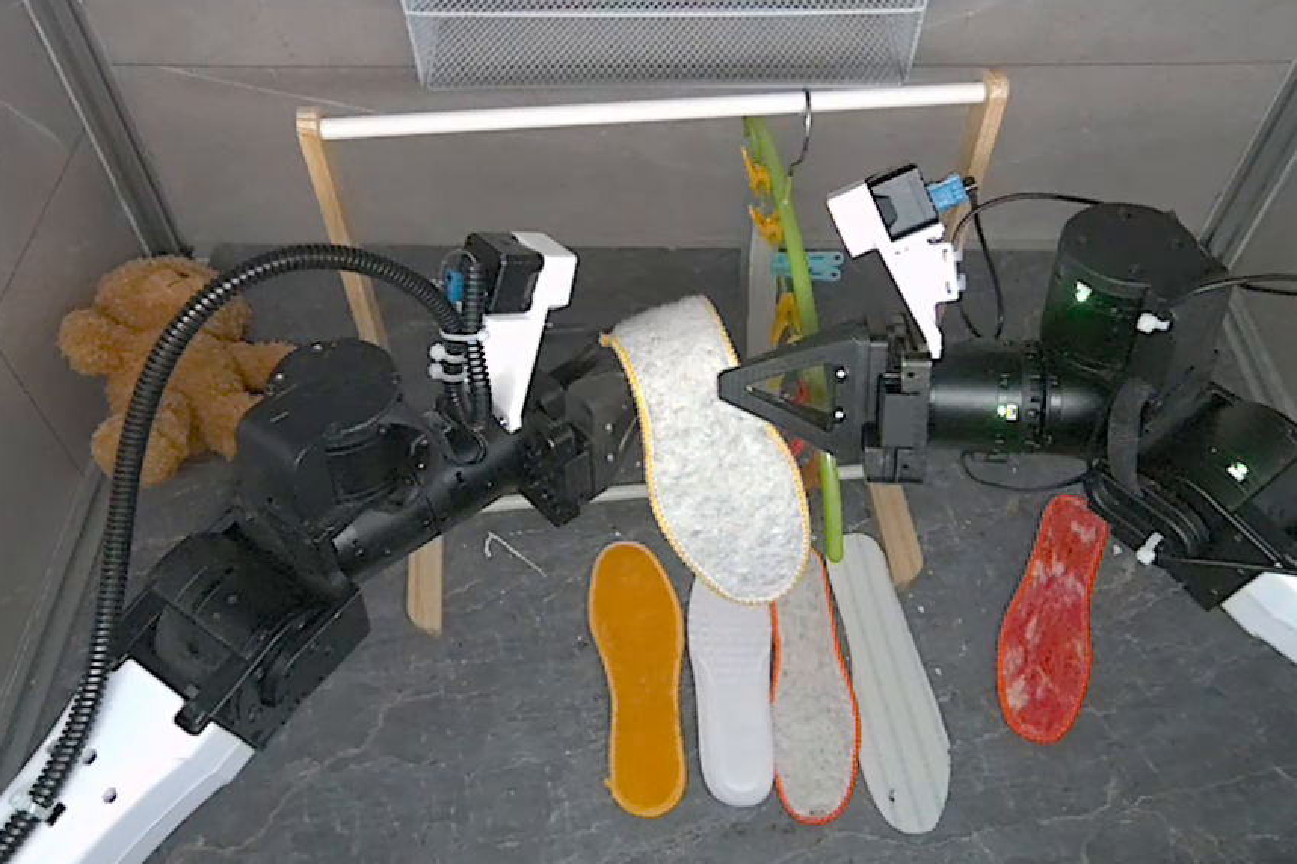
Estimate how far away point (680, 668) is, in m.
0.91
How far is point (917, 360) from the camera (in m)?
0.50
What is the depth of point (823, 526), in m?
0.69
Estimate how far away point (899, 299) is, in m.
0.52
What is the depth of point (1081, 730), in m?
0.89
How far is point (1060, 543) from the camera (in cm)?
99.5
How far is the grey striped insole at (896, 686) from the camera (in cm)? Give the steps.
Opposite edges: (880, 539), (913, 832)
Physical span ≈ 24.1 cm
Span in the image = √((913 − 880)² + (832 − 539)²) = 295 px
Focal length ≈ 1100 px
Distance = focal length × physical span ÷ span in the image = 1100 × 24.1 ÷ 295 = 89.9 cm
